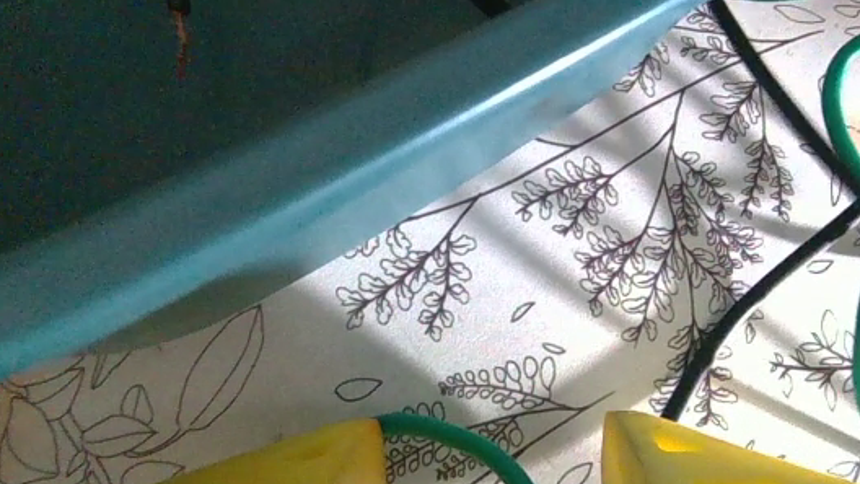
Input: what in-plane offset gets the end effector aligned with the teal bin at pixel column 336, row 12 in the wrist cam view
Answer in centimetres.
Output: Left by 2.8 cm / up by 5.5 cm
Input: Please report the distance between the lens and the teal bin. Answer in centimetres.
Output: 11.5 cm
